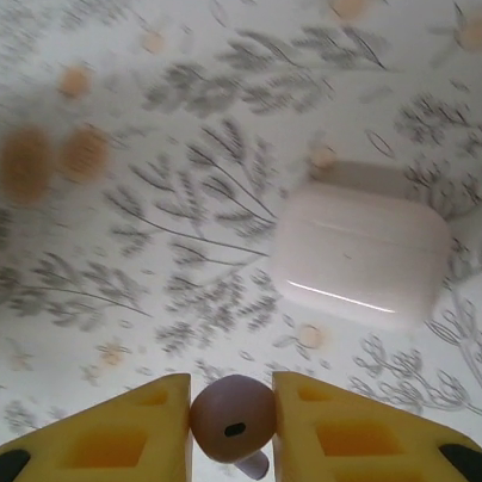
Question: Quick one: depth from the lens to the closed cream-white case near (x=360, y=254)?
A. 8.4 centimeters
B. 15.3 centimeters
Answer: B

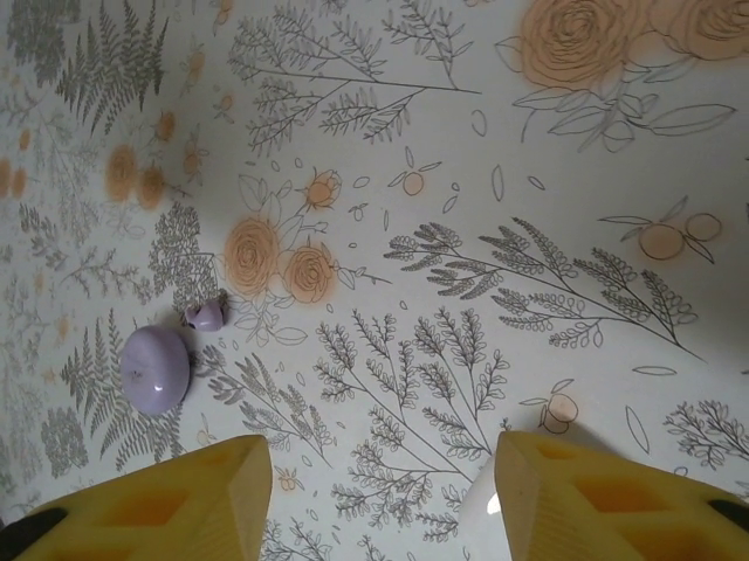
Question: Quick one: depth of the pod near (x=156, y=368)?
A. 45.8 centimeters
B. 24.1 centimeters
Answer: B

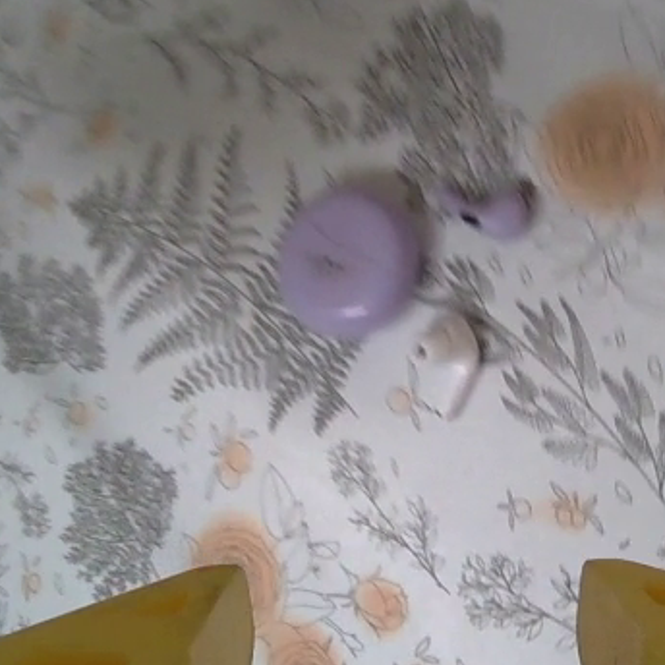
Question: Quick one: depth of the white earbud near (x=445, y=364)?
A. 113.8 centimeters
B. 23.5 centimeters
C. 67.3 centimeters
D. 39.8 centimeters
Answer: B

